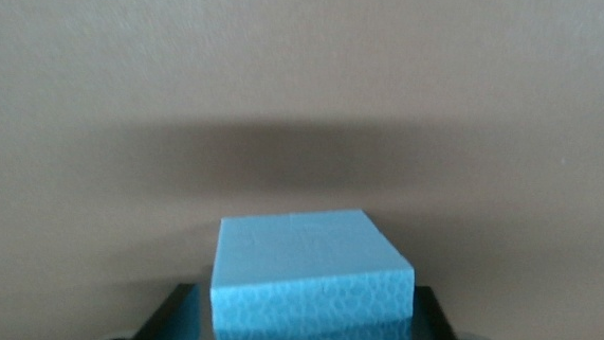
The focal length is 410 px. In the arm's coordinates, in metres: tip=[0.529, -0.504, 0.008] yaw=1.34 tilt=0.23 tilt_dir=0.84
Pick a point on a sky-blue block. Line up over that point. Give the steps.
Sky-blue block: at (312, 289)
Where the gripper would land: (305, 298)
Gap right in the picture ~ -0.002 m
Gap up in the picture ~ 0.027 m
Picture right, in the arm's axes = (cos(yaw), sin(yaw)) = (cos(1.34), sin(1.34)) = (0.229, 0.973)
Picture up, in the arm's axes = (-sin(yaw), cos(yaw)) = (-0.973, 0.229)
Move = gap right * picture right + gap up * picture up = -0.002 * (0.229, 0.973) + 0.027 * (-0.973, 0.229) = (-0.027, 0.004) m
Target = tip + move = (0.529, -0.504) + (-0.027, 0.004) = (0.502, -0.500) m
Distance to move = sqrt((-0.027)**2 + 0.004**2) = 0.027 m
Already lined up (within 0.02 m)? 0.027 >= 0.02, so no
